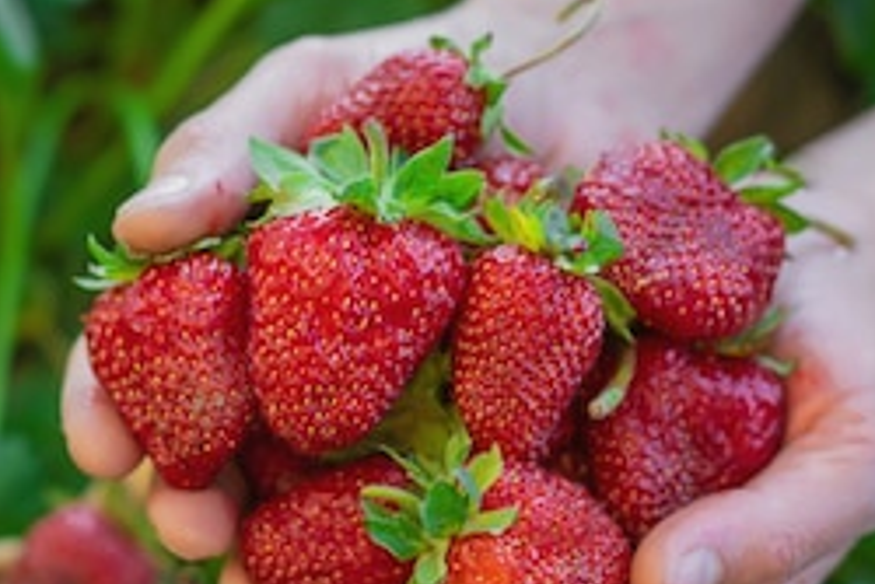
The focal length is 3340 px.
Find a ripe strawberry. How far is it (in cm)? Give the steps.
Location: (351, 281)
Edges: (302, 449), (379, 131)
Span in pixels = √((379 - 302)² + (449 - 131)²) = 327 px
Physical span ≈ 5.4 cm
Distance from the camera = focal length × physical span / span in pixels = 3340 × 5.4 / 327 = 55.2 cm
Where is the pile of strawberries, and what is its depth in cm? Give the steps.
Location: (456, 354)
Edges: (106, 389), (771, 326)
Span in pixels = √((771 - 106)² + (389 - 326)²) = 668 px
Physical span ≈ 11.3 cm
Distance from the camera = focal length × physical span / span in pixels = 3340 × 11.3 / 668 = 56.5 cm
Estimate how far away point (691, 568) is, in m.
0.561
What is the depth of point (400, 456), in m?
0.569
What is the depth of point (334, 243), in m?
0.551
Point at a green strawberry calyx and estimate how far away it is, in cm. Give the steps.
Location: (372, 183)
Edges: (253, 162), (481, 197)
Span in pixels = √((481 - 253)² + (197 - 162)²) = 231 px
Physical span ≈ 3.9 cm
Distance from the camera = focal length × physical span / span in pixels = 3340 × 3.9 / 231 = 56.4 cm
